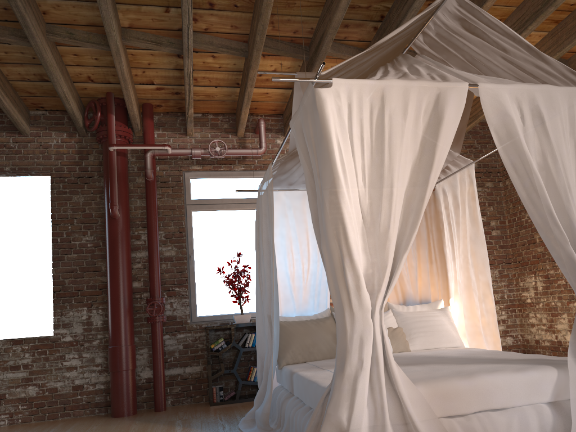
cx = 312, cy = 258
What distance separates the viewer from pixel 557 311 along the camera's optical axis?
19.3 feet

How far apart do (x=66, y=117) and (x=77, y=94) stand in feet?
1.65

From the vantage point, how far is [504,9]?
4.48 meters

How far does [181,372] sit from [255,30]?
3597 millimetres

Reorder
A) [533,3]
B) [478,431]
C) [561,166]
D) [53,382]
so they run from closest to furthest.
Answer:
1. [478,431]
2. [561,166]
3. [533,3]
4. [53,382]

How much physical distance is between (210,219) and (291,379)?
110 inches

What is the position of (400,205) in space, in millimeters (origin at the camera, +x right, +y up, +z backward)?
(448, 277, -2546)

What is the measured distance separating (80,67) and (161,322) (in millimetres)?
2659

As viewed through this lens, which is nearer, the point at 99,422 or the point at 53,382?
the point at 99,422

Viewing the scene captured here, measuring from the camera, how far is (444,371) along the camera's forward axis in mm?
2954

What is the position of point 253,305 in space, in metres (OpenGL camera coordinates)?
(-0.70, -0.56, -5.91)

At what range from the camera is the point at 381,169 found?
2.56 metres

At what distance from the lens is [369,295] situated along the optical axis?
2444 millimetres

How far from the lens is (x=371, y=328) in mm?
2416

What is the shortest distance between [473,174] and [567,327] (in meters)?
2.56

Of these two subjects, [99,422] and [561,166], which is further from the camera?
[99,422]

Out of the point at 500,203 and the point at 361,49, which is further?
the point at 500,203

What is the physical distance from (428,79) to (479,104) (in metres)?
3.79

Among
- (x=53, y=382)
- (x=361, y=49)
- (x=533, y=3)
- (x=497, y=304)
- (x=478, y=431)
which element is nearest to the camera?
(x=478, y=431)

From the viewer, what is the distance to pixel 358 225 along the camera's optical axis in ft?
8.36

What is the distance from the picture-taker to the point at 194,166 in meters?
5.85

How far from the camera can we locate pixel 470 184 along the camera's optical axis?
4.44 m

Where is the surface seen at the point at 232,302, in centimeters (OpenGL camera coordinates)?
(-94, -51, -585)
